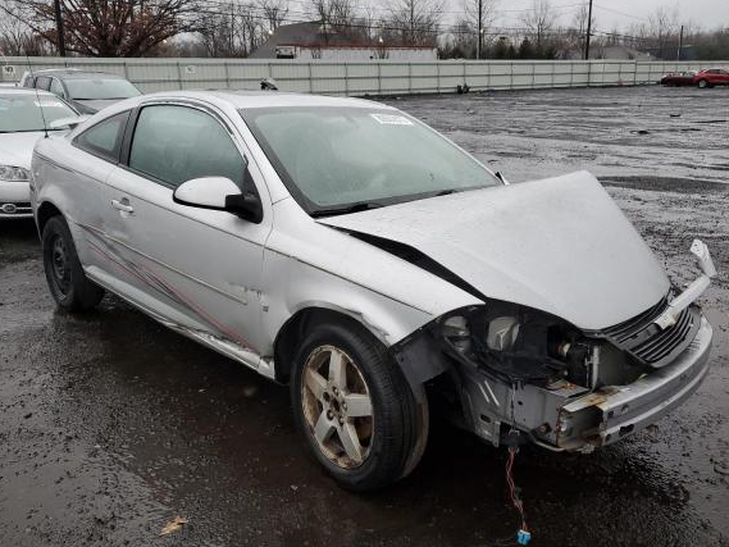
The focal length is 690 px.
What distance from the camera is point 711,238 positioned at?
7.19 meters

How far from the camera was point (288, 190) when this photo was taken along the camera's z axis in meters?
3.26

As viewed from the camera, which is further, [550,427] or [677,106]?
[677,106]

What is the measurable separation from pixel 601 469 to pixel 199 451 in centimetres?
190

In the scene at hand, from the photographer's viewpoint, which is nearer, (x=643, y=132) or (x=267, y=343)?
(x=267, y=343)

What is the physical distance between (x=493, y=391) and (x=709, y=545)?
40.8 inches

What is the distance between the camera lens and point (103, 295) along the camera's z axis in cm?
526

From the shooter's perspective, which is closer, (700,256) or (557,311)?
(557,311)

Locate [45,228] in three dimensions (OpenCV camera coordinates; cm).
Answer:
(-242, -34, 525)

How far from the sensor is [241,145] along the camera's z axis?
3.51 meters

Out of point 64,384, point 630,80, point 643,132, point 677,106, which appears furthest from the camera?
point 630,80

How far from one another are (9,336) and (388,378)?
3.37 meters

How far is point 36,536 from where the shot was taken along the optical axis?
274 centimetres

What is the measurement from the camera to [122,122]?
455 cm

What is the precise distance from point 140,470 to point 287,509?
30.5 inches

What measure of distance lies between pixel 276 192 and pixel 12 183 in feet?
17.1

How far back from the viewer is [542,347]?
2.64 metres

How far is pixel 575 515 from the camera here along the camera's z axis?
111 inches

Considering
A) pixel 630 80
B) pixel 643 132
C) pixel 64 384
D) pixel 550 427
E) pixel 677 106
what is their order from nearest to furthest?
pixel 550 427 < pixel 64 384 < pixel 643 132 < pixel 677 106 < pixel 630 80

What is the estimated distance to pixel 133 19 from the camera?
4586 centimetres

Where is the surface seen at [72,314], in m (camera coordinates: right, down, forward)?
(-2.21, 0.31, 5.25)

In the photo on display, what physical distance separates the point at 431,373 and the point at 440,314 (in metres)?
0.26

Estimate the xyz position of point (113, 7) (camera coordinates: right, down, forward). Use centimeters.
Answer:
(-1639, -1740, 4512)
